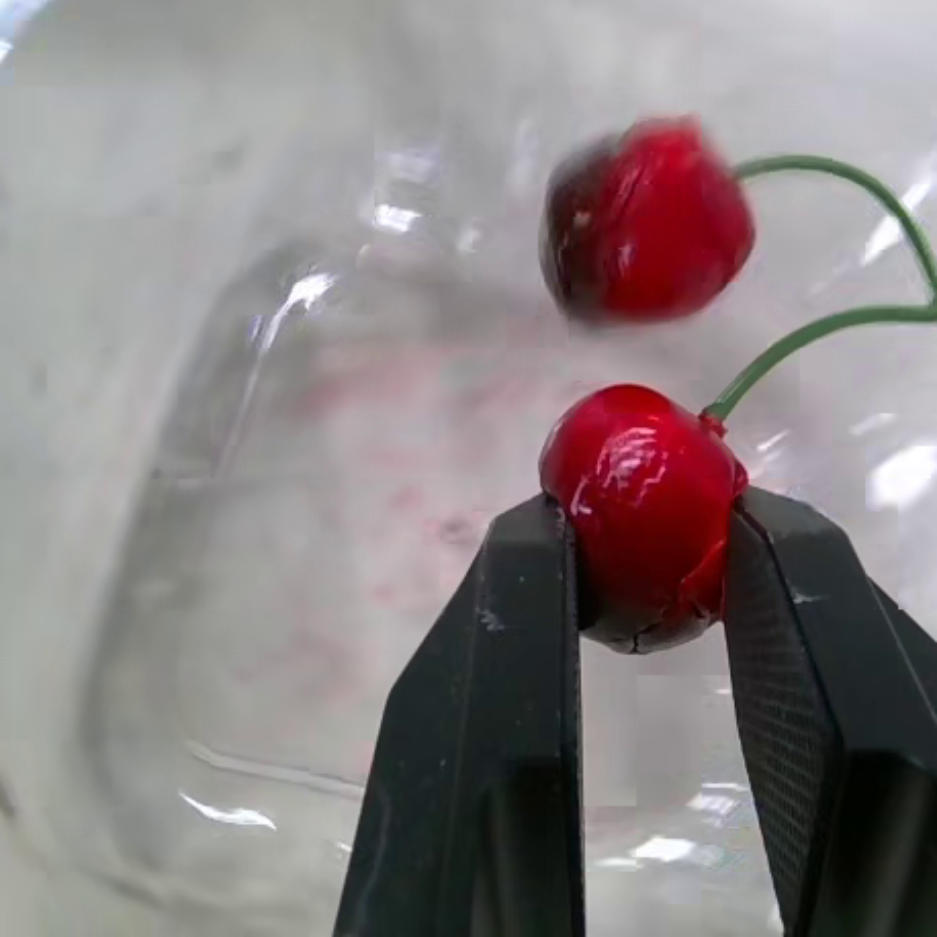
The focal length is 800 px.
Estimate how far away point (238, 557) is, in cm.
16.4
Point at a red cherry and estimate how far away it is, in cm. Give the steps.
Location: (645, 477)
Opposite edges: (615, 387), (692, 637)
Apparent size = √((692 - 615)² + (637 - 387)²) = 262 px
True size ≈ 3.1 cm
Depth = focal length × true size / apparent size = 800 × 3.1 / 262 = 9.5 cm
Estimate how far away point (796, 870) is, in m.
0.068
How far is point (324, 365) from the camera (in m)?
0.174
